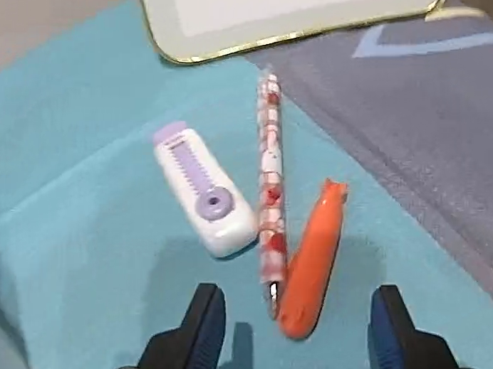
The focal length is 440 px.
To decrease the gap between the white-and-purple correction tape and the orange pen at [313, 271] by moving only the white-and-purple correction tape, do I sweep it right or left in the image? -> right
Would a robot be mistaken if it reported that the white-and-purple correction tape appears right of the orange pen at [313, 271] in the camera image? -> yes
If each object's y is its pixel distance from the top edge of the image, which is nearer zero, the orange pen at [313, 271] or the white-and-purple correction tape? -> the white-and-purple correction tape
